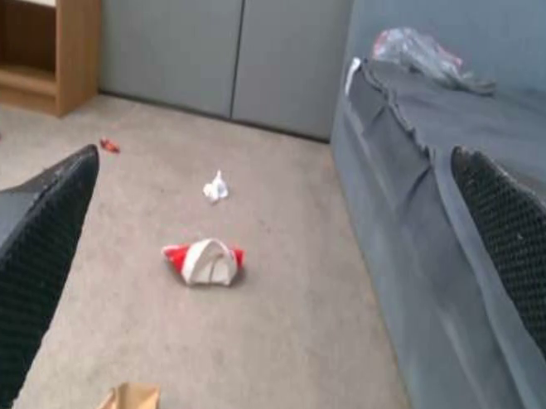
* **the white tissue near (215, 189) vs the red-and-white cup near (205, 262) closest:** red-and-white cup
* **the red-and-white cup near (205, 262) tip-to-tip length (mm):** 141
